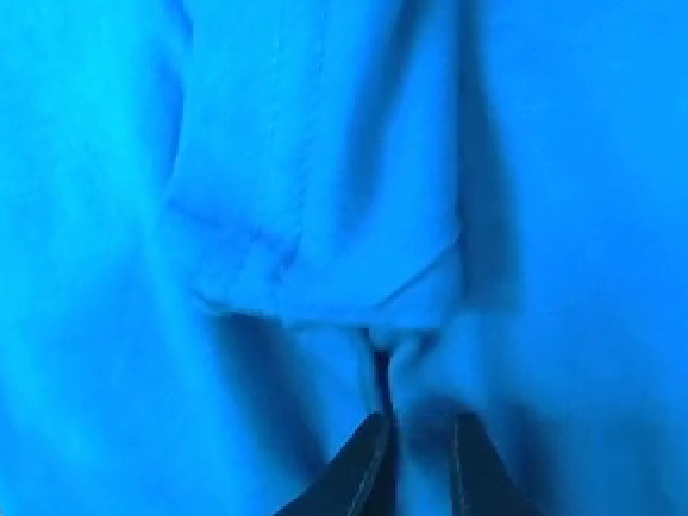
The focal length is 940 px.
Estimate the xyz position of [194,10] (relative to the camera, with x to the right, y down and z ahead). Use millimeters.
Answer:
(-21, -35, 140)

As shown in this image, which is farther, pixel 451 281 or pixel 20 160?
pixel 20 160

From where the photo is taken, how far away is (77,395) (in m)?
0.18

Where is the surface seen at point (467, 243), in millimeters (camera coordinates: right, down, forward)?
(18, -2, 137)

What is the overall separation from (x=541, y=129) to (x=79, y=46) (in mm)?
76

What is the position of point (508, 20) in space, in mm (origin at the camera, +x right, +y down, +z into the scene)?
(22, -32, 127)

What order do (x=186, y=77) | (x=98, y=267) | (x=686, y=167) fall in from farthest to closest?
(x=98, y=267), (x=186, y=77), (x=686, y=167)

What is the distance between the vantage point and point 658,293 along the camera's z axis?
0.419 feet

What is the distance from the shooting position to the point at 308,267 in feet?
0.44

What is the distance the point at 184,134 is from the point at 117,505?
0.08 meters

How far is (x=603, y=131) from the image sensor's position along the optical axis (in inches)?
4.94

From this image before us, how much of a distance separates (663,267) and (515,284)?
22 mm

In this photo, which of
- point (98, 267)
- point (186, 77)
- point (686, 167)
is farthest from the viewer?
point (98, 267)

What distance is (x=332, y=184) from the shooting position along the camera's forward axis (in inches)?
5.09

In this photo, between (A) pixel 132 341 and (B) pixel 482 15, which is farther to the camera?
(A) pixel 132 341

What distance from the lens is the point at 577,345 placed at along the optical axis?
13.5 centimetres

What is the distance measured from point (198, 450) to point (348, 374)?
34 mm

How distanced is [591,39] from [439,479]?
73mm

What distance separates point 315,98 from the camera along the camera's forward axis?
0.425 ft

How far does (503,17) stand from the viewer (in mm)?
128

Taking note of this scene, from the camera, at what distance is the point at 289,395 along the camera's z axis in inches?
6.23

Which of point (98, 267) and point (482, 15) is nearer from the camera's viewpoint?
point (482, 15)
